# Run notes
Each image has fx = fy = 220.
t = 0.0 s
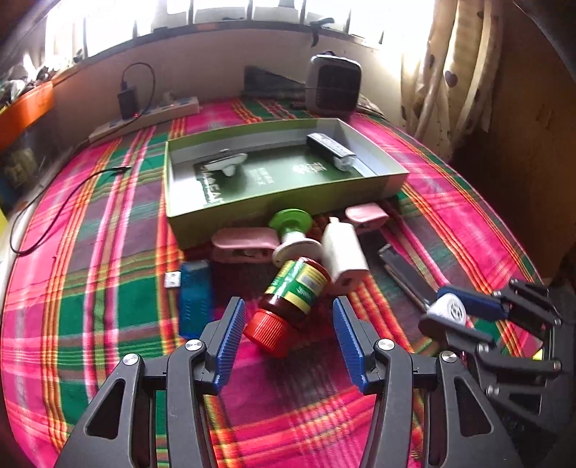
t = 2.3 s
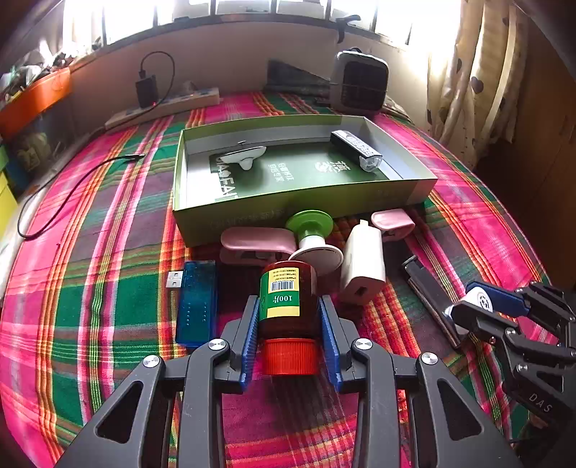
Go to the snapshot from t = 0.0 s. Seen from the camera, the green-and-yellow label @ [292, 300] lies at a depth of 11.4 centimeters.
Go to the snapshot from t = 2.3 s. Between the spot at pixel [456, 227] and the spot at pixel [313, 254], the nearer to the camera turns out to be the spot at pixel [313, 254].
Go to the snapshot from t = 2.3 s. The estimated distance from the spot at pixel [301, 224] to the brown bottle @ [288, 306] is 6.0 centimeters.
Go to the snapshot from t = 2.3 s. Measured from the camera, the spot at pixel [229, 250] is 13.6 centimeters away.
